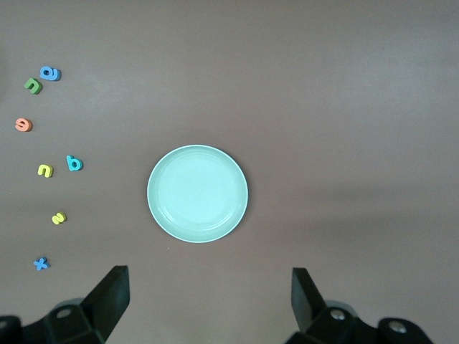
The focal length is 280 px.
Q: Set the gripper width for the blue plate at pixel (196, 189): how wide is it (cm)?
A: roughly 19.9 cm
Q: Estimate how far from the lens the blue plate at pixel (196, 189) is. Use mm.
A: Around 565 mm.
